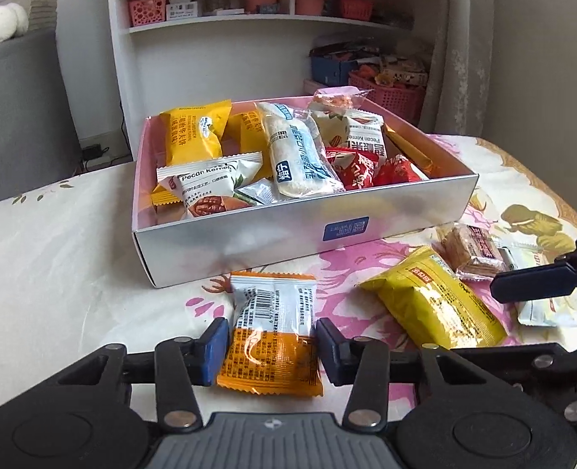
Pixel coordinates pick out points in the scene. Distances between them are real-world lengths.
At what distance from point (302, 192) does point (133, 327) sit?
12.9 cm

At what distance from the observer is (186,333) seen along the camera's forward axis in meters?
0.15

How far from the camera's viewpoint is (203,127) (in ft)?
0.80

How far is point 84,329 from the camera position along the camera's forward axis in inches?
5.84

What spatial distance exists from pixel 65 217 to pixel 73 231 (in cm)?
2.7

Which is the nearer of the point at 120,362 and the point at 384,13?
the point at 120,362

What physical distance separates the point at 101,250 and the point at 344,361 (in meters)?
0.18

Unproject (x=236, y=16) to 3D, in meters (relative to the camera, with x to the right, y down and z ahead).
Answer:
(-0.135, -0.619, 0.721)

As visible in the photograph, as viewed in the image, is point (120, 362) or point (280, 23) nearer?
point (120, 362)

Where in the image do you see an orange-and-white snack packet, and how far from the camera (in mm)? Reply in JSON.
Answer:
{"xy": [271, 334], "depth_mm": 143}

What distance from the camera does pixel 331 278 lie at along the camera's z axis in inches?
7.46

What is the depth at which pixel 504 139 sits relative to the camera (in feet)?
2.51

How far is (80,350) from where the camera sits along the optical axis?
138 mm

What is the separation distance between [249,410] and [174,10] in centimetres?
96.7

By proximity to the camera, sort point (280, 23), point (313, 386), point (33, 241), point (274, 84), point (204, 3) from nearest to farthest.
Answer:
point (313, 386) < point (33, 241) < point (204, 3) < point (280, 23) < point (274, 84)

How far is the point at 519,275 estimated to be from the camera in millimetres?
134

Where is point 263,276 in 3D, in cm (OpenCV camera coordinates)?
(-1.4, 2.3, 17.4)

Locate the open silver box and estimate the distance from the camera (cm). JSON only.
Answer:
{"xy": [274, 237], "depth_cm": 18.1}

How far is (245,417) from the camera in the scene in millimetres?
58
